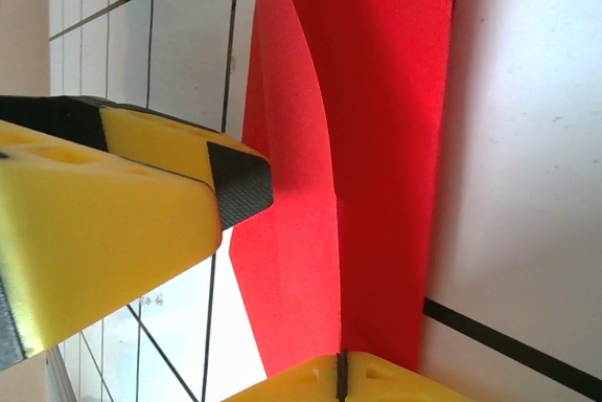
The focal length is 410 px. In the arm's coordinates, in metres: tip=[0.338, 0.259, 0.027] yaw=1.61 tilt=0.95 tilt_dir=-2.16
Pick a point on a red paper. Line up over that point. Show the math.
Red paper: at (347, 79)
Where the gripper would land: (383, 365)
Error right in the image ≈ -0.003 m
Error up in the image ≈ 0.071 m
Image right, in the arm's axes = (cos(yaw), sin(yaw)) = (cos(1.61), sin(1.61)) = (-0.039, 0.999)
Image up, in the arm's axes = (-sin(yaw), cos(yaw)) = (-0.999, -0.039)
Move = error right × image right + error up × image up = -0.003 × (-0.039, 0.999) + 0.071 × (-0.999, -0.039) = (-0.071, -0.006) m
Goal = tip + move = (0.338, 0.259) + (-0.071, -0.006) = (0.267, 0.253) m
Distance to move = √((-0.071)² + (-0.006)²) = 0.071 m
Already lined up (within 0.02 m)? 0.071 ≥ 0.02, so no
